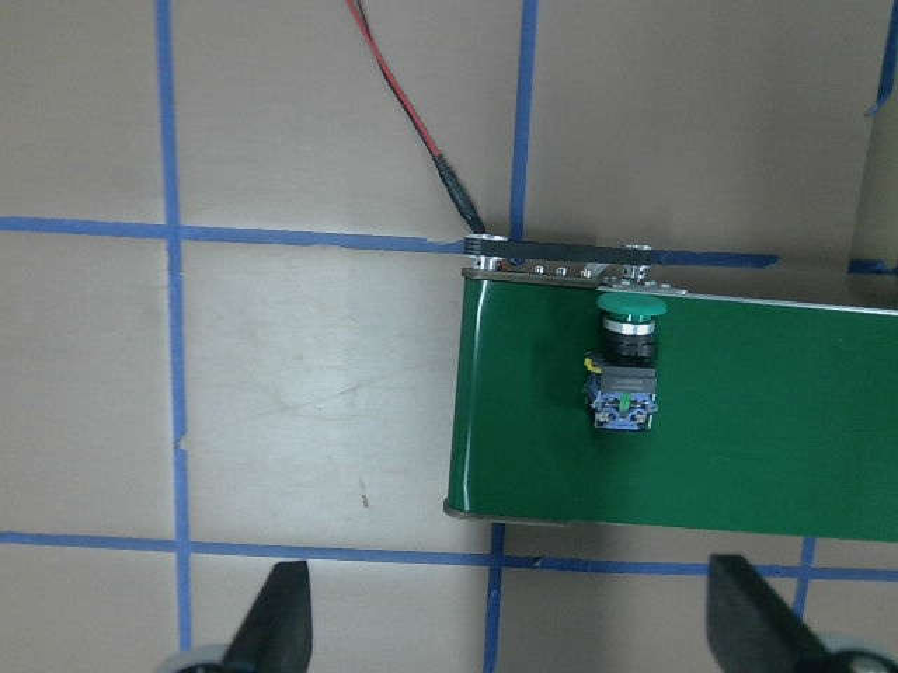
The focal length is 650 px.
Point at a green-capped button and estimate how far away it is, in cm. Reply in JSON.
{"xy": [632, 307], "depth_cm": 37.3}
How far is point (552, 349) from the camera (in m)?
0.398
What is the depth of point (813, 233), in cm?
45.8
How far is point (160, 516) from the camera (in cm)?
49.3
